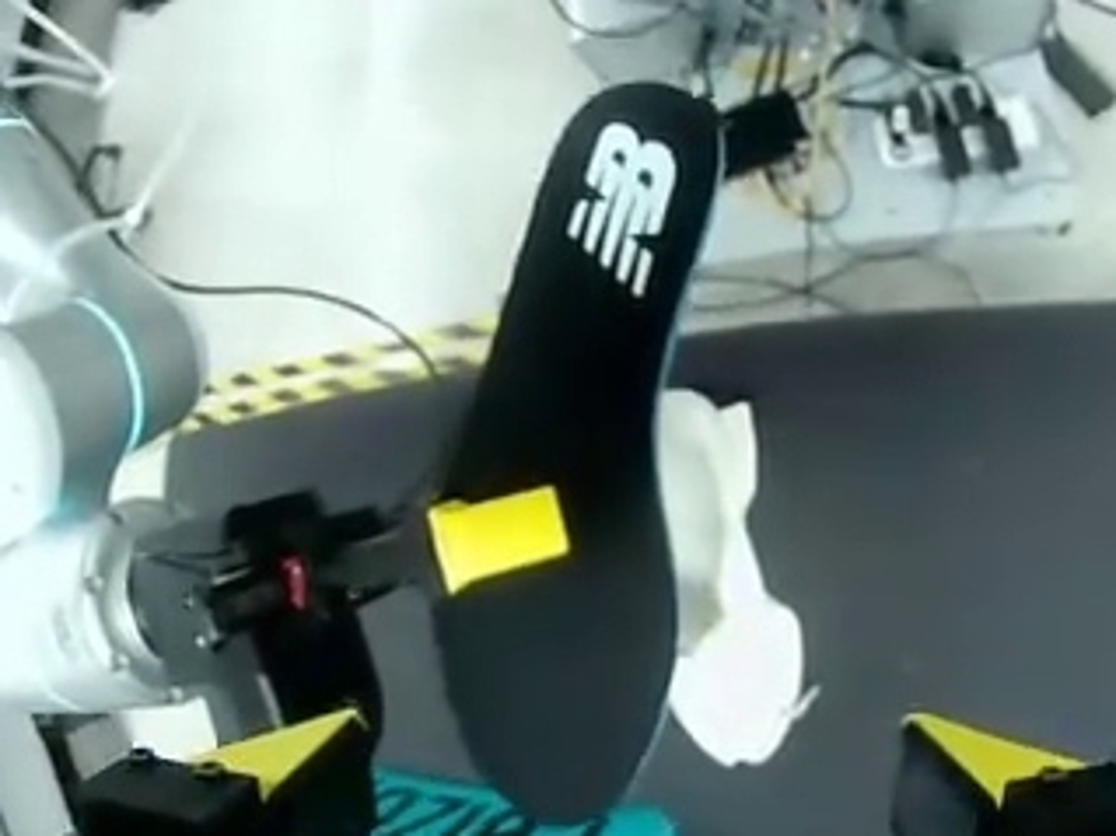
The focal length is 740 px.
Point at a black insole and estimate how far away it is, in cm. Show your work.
Location: (554, 645)
Edge pixels: (457, 438), (656, 457)
Apparent size = sqrt((656 - 457)**2 + (457 - 438)**2) = 200 px
Physical size ~ 6.6 cm
Distance from the camera = focal length * physical size / apparent size = 740 * 6.6 / 200 = 24.4 cm
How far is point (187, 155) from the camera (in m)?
1.788
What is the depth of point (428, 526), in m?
0.222
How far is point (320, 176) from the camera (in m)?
1.625
